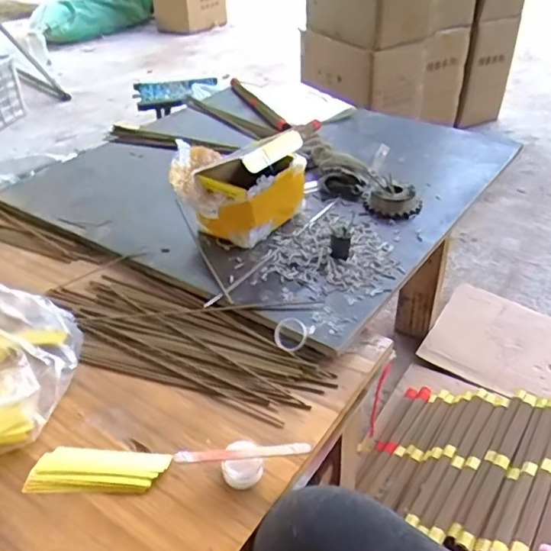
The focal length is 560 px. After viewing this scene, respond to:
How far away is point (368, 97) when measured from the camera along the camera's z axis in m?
1.979

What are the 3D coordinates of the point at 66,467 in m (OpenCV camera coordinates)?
(-0.196, 0.180, 0.522)

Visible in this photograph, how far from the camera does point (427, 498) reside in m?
0.855

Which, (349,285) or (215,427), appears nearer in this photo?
(215,427)

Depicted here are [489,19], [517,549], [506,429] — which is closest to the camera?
[517,549]

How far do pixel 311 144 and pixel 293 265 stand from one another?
36.8 centimetres

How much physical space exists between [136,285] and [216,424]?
26.1 cm

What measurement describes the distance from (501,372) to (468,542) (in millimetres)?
491

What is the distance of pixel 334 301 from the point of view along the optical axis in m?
0.678

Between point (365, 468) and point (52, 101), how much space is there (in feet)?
7.697

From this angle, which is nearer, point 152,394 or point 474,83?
point 152,394

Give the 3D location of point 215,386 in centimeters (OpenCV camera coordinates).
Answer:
(-6.4, 11.9, 59.8)

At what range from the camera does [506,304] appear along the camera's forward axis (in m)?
1.307

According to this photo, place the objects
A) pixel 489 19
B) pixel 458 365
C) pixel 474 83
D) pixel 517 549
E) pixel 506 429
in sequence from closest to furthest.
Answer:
pixel 517 549 → pixel 506 429 → pixel 458 365 → pixel 489 19 → pixel 474 83

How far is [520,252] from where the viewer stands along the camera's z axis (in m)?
1.519

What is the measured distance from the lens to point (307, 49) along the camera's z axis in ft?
6.639

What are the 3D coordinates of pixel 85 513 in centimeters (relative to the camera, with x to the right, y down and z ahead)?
(-16.5, 20.8, 48.6)

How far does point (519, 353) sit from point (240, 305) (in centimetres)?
76.0

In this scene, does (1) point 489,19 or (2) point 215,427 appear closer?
(2) point 215,427

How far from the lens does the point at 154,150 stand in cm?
104.3

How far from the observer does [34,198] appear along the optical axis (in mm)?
1004

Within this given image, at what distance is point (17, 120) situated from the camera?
2472 millimetres

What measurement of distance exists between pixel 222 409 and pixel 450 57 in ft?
6.731
